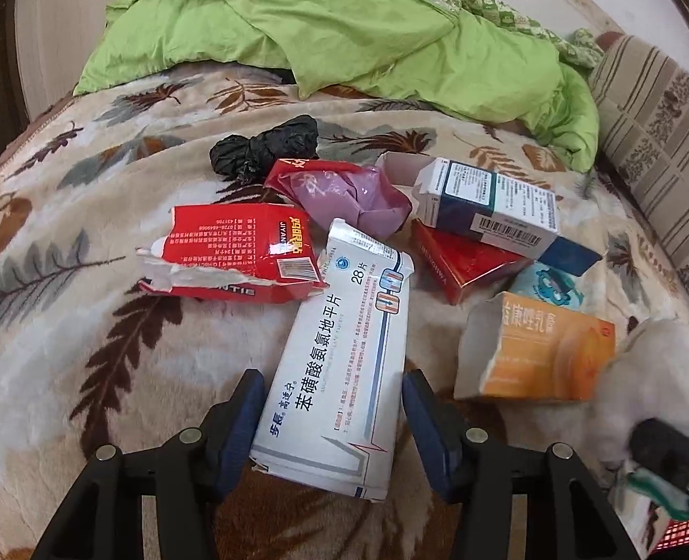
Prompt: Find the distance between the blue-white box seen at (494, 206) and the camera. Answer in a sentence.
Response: From the lens, the blue-white box seen at (494, 206) is about 142 mm away.

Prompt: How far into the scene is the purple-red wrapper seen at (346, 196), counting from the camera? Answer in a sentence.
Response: Judging by eye, the purple-red wrapper seen at (346, 196) is 151 mm from the camera.

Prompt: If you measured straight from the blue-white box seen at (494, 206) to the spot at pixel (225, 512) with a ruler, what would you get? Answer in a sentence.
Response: From the blue-white box seen at (494, 206) to the spot at pixel (225, 512) it is 184 mm.

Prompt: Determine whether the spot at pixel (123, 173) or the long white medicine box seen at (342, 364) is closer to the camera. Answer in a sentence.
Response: Between the spot at pixel (123, 173) and the long white medicine box seen at (342, 364), the lens is nearest to the long white medicine box seen at (342, 364).

